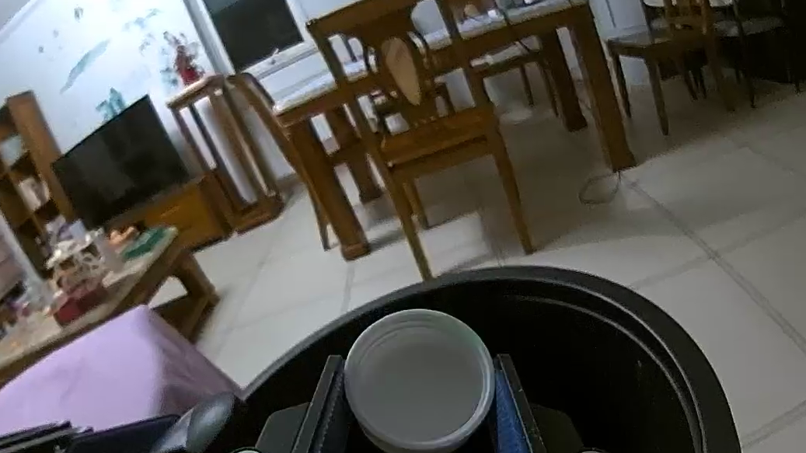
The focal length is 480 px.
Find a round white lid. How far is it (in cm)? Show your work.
Pixel: (420, 388)
Endpoints: (356, 420), (485, 346)
Size in the image = √((485 − 356)² + (420 − 346)²) = 149 px
True size ≈ 3.7 cm
Depth = focal length × true size / size in the image = 480 × 3.7 / 149 = 11.9 cm
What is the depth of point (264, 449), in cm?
8.8
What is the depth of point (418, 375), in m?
0.12
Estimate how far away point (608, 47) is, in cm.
240.2
